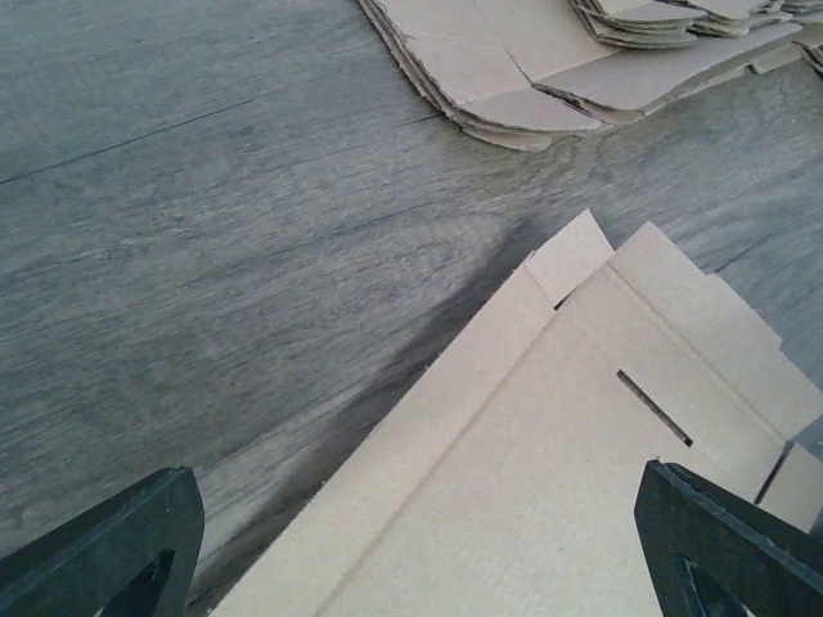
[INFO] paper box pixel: (540, 451)
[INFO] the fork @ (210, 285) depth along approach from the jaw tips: No fork in this image.
